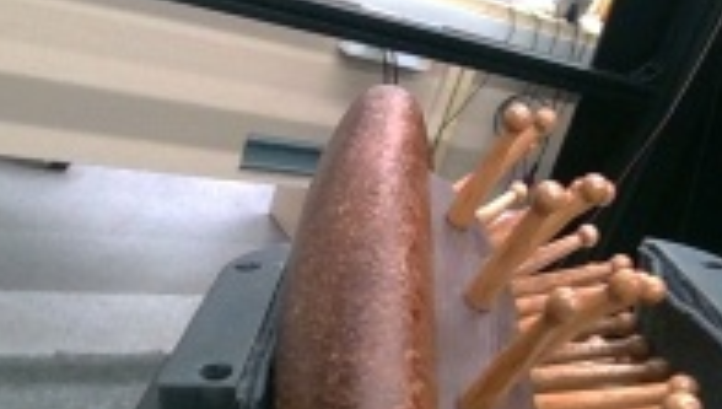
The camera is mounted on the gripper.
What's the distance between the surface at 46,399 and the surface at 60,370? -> 0.08m.
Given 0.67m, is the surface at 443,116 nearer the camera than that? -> No.
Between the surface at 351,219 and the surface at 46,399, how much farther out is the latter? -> 1.17m.
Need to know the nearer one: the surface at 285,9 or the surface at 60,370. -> The surface at 285,9.
